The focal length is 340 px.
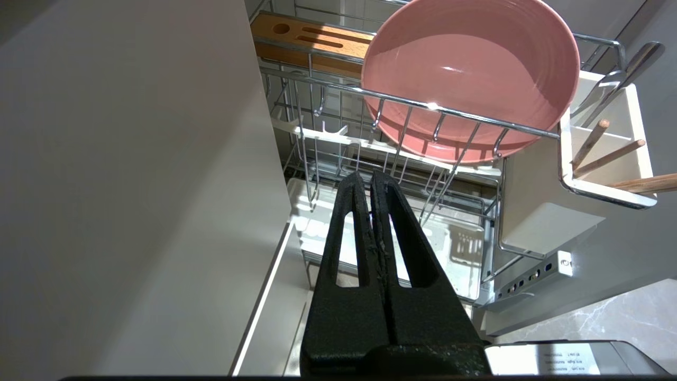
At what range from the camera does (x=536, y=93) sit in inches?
13.39

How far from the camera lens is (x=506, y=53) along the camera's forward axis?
0.342 metres

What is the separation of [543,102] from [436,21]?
0.437ft

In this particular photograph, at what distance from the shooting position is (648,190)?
10.85 inches

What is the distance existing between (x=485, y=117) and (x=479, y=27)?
0.286 feet

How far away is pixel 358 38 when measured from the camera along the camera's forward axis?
0.417 metres

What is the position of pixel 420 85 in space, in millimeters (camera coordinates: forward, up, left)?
(388, 123, -93)

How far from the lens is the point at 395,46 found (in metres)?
0.359

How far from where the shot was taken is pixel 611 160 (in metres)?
0.291

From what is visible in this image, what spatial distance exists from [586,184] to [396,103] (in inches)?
8.00

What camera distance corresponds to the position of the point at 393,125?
41.5 centimetres

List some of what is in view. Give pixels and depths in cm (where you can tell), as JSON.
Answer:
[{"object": "pink plate", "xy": [470, 79], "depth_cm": 37.0}, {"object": "white drip tray", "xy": [460, 254]}, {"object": "silver fork", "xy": [616, 82]}]

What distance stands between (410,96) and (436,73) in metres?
0.036

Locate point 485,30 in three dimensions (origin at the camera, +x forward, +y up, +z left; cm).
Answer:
(33.7, 16.2, -14.5)

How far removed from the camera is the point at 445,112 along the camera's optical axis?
356mm
